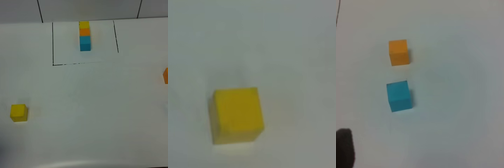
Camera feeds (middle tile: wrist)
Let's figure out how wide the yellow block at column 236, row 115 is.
My estimate is 4.9 centimetres.
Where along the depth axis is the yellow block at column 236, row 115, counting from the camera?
It's roughly 36.7 centimetres from the lens.
